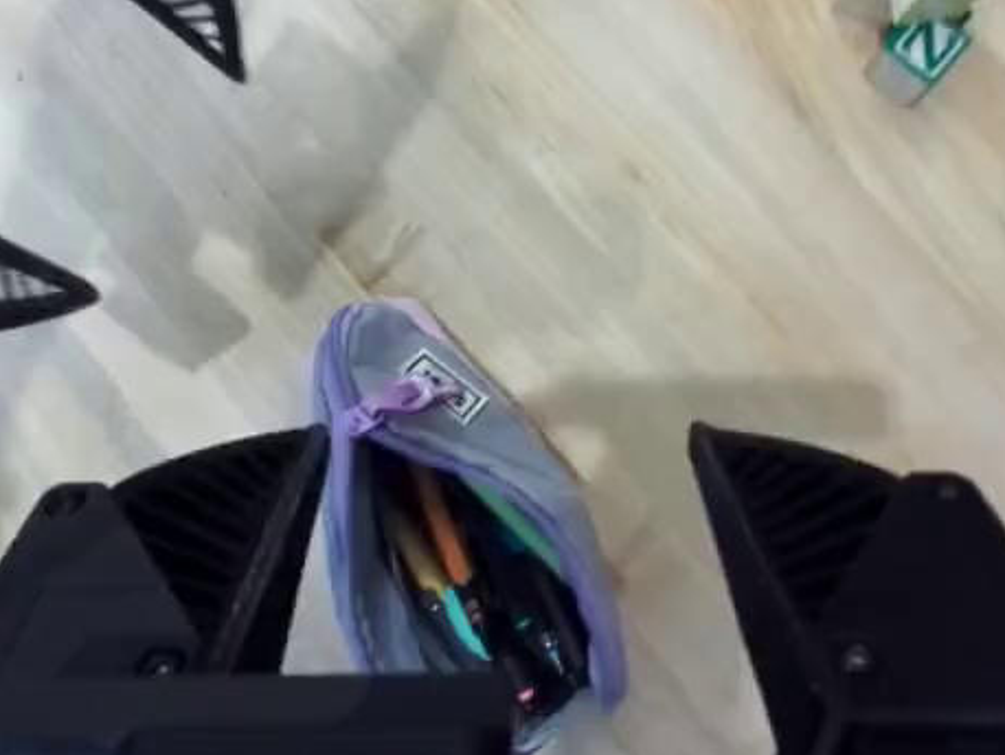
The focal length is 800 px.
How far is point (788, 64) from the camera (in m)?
0.406
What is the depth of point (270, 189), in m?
0.427
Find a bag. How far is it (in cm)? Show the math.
Position in the image: (433, 446)
Edges: (329, 568), (574, 481)
Apparent size = √((574 − 329)² + (568 − 481)²) = 260 px
Real size ≈ 10.7 cm
Distance = focal length × real size / apparent size = 800 × 10.7 / 260 = 32.9 cm
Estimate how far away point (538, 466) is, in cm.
34.4
